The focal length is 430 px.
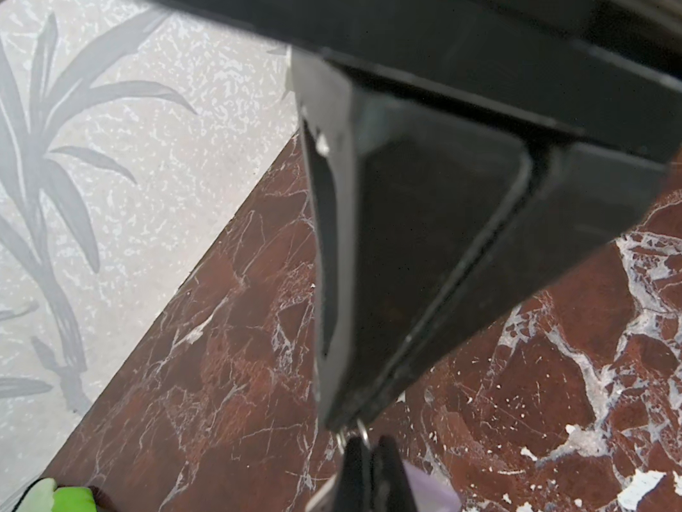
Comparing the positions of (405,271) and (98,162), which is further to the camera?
(98,162)

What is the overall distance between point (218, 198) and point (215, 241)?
0.068 metres

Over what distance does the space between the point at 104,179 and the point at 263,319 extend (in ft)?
0.921

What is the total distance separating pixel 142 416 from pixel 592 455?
44.2 cm

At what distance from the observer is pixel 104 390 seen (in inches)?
22.56

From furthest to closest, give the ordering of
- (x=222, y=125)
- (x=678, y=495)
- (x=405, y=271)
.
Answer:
(x=222, y=125), (x=678, y=495), (x=405, y=271)

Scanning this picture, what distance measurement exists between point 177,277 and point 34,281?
0.165 metres

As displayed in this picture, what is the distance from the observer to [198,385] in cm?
48.0

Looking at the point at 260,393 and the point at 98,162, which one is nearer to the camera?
the point at 260,393

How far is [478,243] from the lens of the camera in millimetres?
59

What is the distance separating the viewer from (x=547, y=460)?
26.2cm

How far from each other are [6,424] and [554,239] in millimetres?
655

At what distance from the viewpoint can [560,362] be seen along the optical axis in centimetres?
28.7

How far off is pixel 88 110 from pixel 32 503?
406 millimetres

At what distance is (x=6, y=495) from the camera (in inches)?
21.58

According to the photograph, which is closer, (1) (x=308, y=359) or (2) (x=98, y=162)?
(1) (x=308, y=359)

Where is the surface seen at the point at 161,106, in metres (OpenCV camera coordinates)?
(-0.246, -0.195, 0.600)

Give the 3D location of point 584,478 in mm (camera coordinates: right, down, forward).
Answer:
(140, 118, 247)

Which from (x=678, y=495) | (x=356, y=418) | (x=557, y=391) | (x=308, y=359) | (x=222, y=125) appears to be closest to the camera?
(x=356, y=418)

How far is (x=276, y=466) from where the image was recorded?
0.368 m

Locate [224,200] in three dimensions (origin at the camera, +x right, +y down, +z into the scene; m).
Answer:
(-0.178, -0.083, 0.679)

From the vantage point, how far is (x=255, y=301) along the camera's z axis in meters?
0.509

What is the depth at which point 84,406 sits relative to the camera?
23.21 inches
